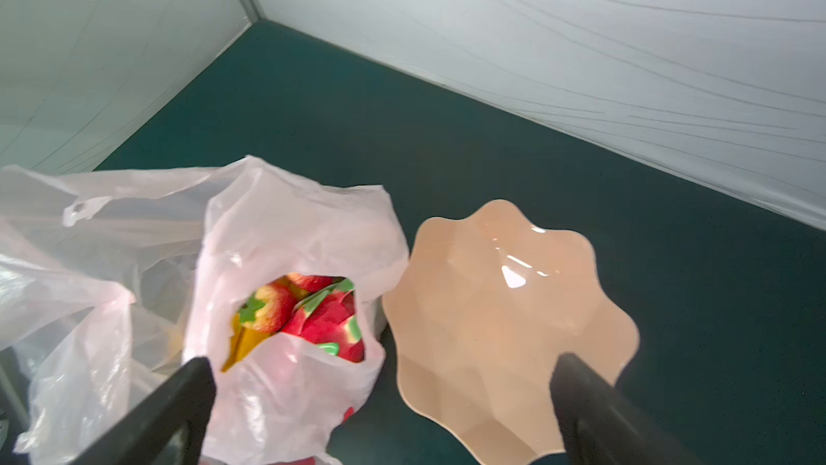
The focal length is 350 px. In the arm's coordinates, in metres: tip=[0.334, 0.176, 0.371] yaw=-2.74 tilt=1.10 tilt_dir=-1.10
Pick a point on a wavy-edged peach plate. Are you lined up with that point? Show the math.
Wavy-edged peach plate: pixel (503, 334)
Where the gripper would land if lowered vertically: (416, 439)
Gap right in the picture ≈ 0.111 m
Gap up in the picture ≈ 0.098 m
Picture right, in the arm's axes = (cos(yaw), sin(yaw)) = (cos(-2.74), sin(-2.74)) = (-0.920, -0.391)
Picture up, in the arm's axes = (-sin(yaw), cos(yaw)) = (0.391, -0.920)
Move = gap right × picture right + gap up × picture up = 0.111 × (-0.920, -0.391) + 0.098 × (0.391, -0.920) = (-0.064, -0.134) m
Goal = tip + move = (0.334, 0.176) + (-0.064, -0.134) = (0.270, 0.042) m
Distance to move = √((-0.064)² + (-0.134)²) = 0.148 m
Lined up (within 0.02 m)? 0.148 ≥ 0.02, so no
